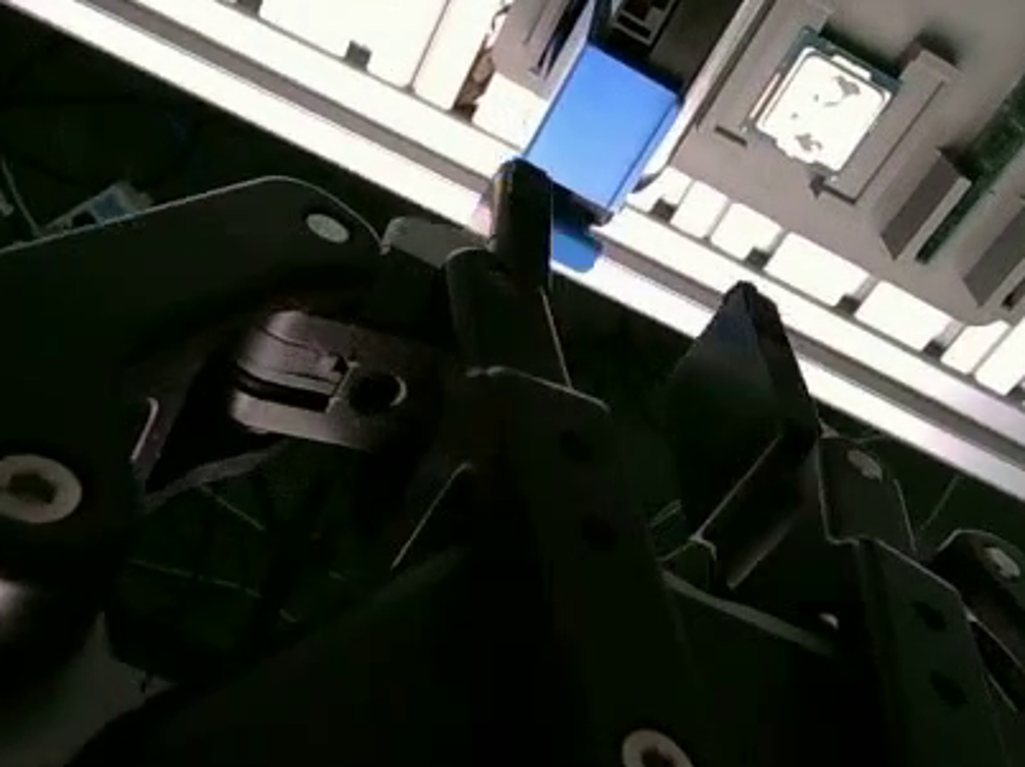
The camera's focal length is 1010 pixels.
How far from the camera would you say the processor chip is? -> The processor chip has a depth from the camera of 32.2cm.
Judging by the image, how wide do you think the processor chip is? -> The true width of the processor chip is 3.4cm.
